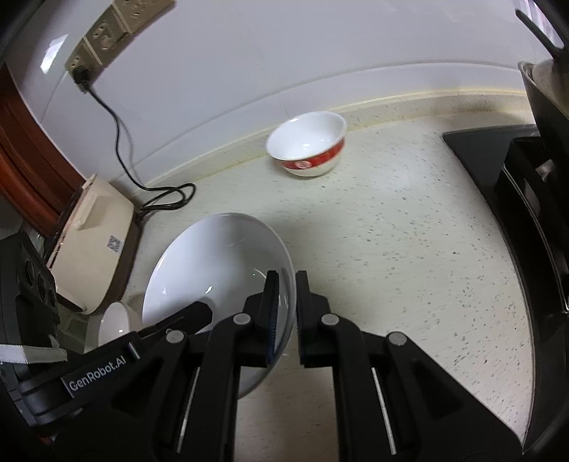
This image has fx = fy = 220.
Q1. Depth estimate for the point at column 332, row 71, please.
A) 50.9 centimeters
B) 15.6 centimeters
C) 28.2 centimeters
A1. C

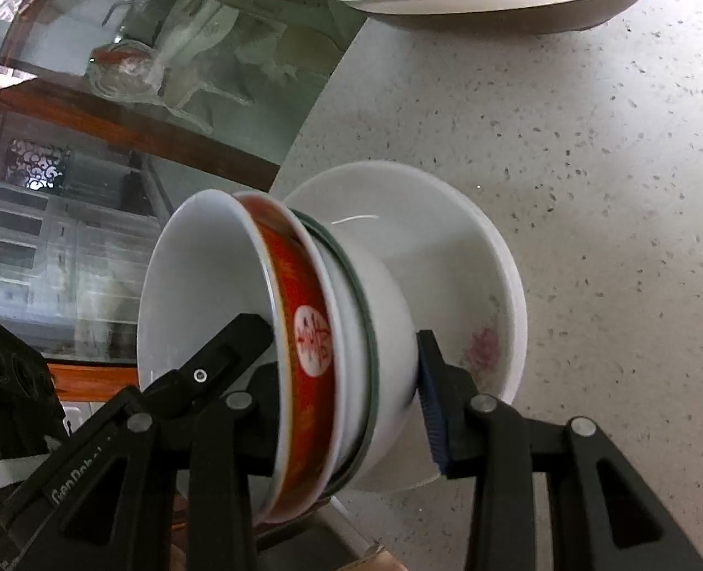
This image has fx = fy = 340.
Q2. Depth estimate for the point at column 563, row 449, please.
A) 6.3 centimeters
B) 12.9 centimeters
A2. A

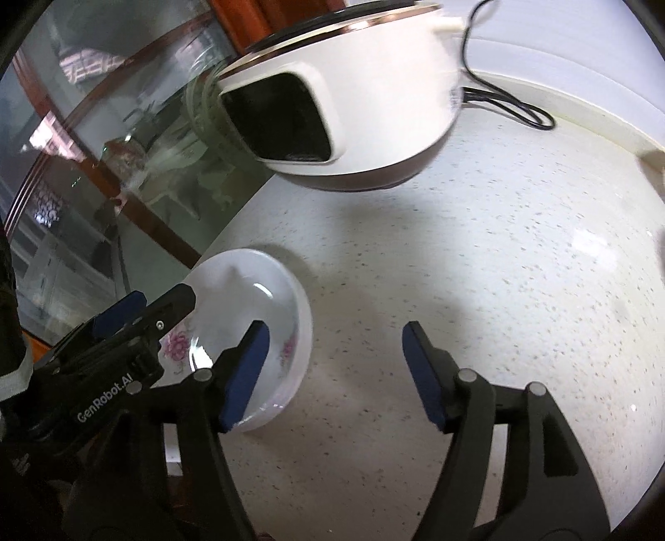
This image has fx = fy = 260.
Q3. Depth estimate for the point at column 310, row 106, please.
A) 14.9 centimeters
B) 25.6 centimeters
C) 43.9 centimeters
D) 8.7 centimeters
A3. A

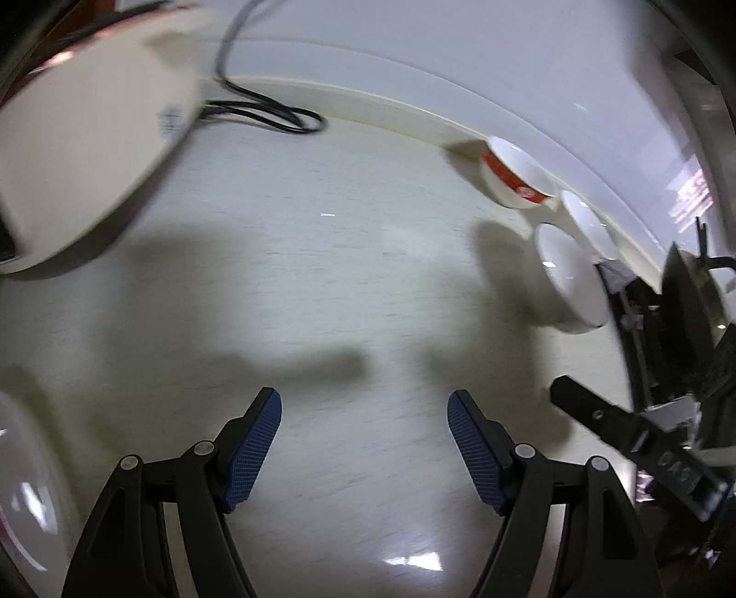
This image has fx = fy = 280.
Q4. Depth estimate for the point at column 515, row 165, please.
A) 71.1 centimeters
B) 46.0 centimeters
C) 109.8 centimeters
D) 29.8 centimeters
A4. D

